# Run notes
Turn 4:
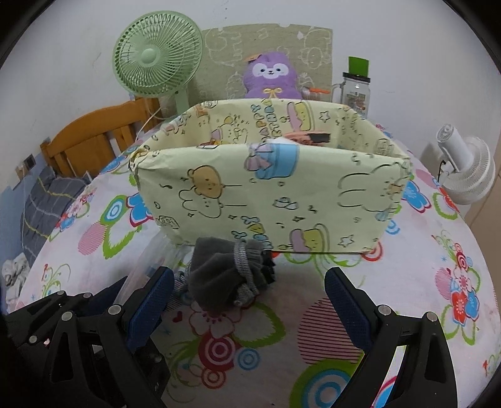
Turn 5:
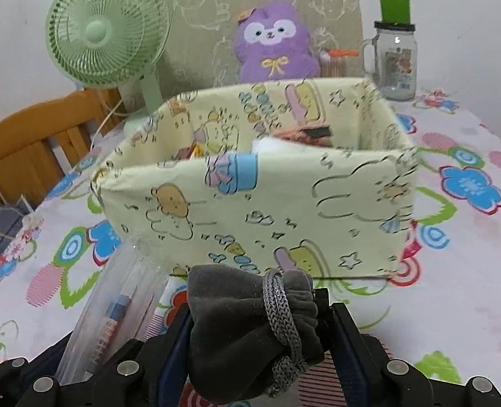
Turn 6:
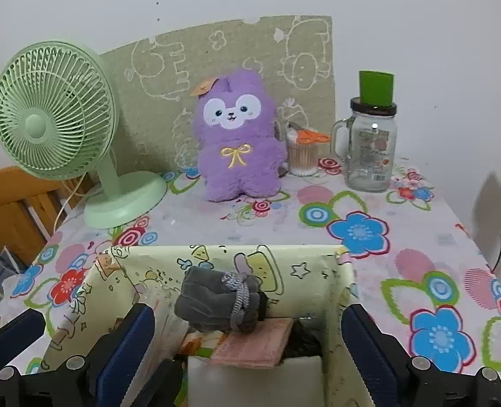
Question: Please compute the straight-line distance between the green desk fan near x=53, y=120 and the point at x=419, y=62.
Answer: Looks like 61.3 cm.

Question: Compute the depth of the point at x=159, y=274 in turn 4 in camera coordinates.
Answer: 9.7 cm or so.

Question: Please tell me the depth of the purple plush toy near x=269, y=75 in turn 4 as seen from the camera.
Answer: 37.5 cm.

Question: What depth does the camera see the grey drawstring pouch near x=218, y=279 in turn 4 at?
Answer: The camera is 11.9 cm from the grey drawstring pouch near x=218, y=279 in turn 4.

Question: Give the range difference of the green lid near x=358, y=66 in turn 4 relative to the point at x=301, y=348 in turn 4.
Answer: 18.4 cm.

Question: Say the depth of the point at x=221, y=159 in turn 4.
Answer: 10.1 cm from the camera.

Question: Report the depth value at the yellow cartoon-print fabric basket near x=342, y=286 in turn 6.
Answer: Around 15.4 cm.

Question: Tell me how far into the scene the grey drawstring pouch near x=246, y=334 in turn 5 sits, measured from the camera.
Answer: The depth is 9.4 cm.

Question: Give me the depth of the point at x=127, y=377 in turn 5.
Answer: Roughly 6.6 cm from the viewpoint.

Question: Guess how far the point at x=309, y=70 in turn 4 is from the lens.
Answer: Its depth is about 42.4 cm.

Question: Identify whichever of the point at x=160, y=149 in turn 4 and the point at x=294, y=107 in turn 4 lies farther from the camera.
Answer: My answer is the point at x=294, y=107 in turn 4.

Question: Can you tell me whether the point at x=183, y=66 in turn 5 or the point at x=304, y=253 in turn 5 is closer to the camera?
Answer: The point at x=304, y=253 in turn 5 is the nearer one.

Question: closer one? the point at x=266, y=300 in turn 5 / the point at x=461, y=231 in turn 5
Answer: The nearer one is the point at x=266, y=300 in turn 5.

